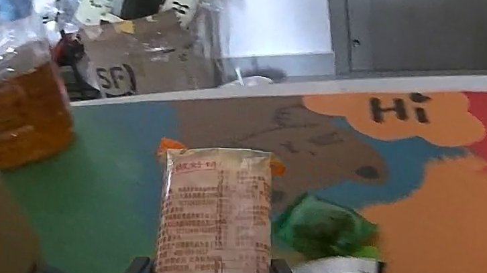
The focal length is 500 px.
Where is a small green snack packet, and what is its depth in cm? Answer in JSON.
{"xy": [314, 227], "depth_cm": 28.3}
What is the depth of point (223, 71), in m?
2.022
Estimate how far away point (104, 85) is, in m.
1.847
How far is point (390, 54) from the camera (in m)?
1.861
